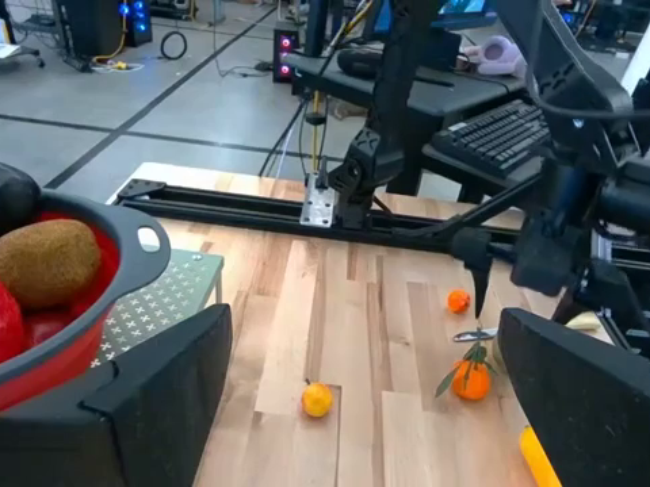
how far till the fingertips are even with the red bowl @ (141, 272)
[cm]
15.1 centimetres
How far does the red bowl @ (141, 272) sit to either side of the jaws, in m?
0.125 metres left
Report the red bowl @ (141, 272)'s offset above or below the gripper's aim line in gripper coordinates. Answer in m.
0.051 metres down
